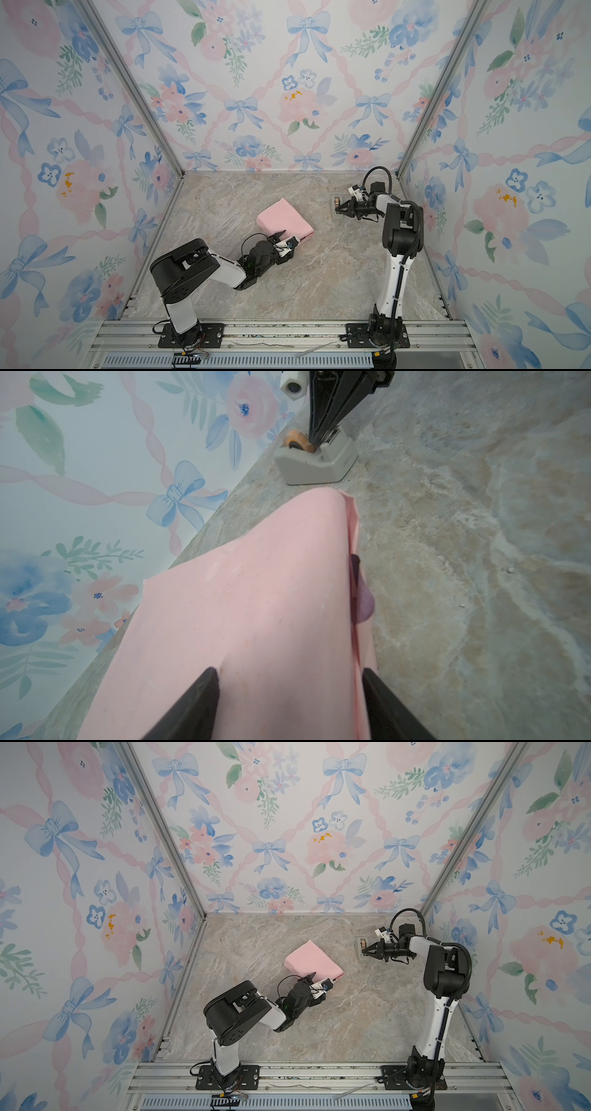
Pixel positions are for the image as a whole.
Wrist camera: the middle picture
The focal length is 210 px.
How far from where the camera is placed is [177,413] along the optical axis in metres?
0.43

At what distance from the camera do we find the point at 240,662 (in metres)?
0.09

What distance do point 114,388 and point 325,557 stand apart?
0.51 m

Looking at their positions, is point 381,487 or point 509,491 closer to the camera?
point 509,491

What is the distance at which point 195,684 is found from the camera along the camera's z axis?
0.08 meters

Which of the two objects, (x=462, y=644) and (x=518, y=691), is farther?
(x=462, y=644)

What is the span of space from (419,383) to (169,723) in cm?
42.3

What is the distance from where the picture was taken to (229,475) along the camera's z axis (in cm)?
51.5

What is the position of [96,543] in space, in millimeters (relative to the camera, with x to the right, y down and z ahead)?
(-371, -29, 392)

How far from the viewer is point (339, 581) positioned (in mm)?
92

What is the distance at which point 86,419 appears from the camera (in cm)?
35.4

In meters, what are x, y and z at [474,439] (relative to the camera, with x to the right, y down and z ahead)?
(0.170, -0.104, 0.191)

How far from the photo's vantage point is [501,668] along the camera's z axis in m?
0.10

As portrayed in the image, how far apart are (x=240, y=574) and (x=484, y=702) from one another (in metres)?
0.15

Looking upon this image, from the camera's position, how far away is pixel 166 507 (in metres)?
0.45

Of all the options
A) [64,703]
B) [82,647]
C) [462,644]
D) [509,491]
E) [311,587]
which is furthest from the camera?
[82,647]

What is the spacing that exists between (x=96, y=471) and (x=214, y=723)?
1.569 ft
